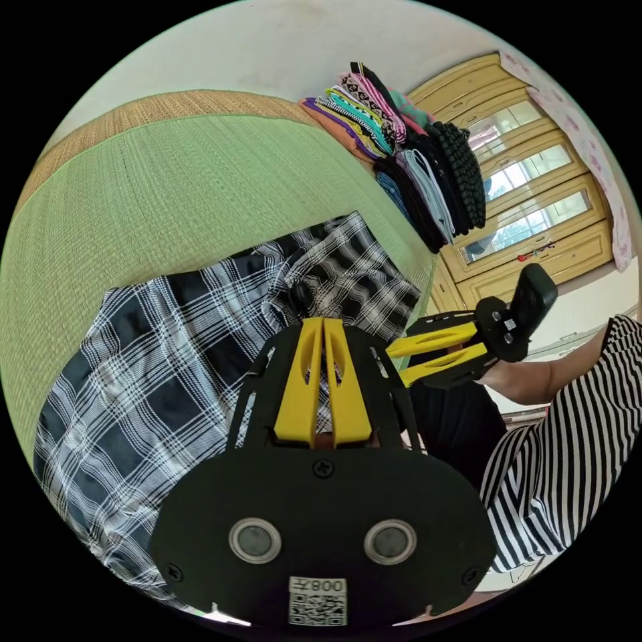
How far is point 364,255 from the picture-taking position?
13.68 inches

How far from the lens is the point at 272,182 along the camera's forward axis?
0.292m

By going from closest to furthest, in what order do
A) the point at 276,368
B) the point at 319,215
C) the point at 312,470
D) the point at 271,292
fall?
1. the point at 312,470
2. the point at 276,368
3. the point at 271,292
4. the point at 319,215

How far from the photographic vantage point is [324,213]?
1.134 feet

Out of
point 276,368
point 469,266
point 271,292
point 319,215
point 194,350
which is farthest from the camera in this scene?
point 469,266

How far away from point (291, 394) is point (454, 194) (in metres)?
0.779

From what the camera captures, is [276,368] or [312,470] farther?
[276,368]

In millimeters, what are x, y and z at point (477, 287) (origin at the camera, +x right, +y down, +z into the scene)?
(1274, -333, 1219)

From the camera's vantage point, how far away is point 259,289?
0.215 meters

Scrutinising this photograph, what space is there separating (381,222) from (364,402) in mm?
516

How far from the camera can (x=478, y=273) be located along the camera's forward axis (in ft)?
3.795

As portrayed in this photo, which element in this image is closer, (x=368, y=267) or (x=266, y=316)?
(x=266, y=316)

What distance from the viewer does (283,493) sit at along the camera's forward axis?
40 millimetres

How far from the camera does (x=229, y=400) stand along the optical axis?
6.50 inches

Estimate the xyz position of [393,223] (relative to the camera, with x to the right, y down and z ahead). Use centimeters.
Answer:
(21.6, -32.0, 50.0)

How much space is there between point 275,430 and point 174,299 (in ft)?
0.545

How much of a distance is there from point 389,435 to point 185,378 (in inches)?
6.92

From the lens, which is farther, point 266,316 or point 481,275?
point 481,275

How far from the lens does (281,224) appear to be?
0.923ft

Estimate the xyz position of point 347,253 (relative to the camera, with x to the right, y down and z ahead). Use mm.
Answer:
(44, -133, 321)

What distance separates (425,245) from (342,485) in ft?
2.568

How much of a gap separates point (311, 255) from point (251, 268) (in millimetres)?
96

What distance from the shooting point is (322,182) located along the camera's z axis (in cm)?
36.9
